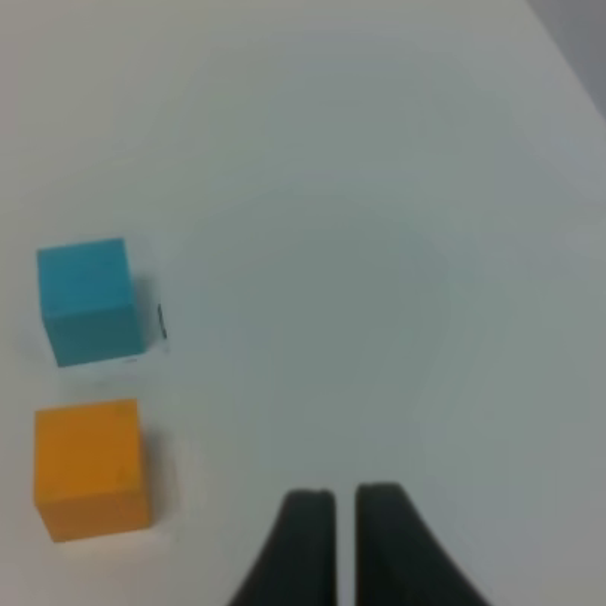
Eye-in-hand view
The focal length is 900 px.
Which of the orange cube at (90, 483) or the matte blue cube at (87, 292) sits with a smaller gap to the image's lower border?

The orange cube.

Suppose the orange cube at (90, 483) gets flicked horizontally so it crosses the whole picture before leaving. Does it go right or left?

Right.

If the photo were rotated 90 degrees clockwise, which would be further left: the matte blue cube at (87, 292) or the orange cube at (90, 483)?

The orange cube.

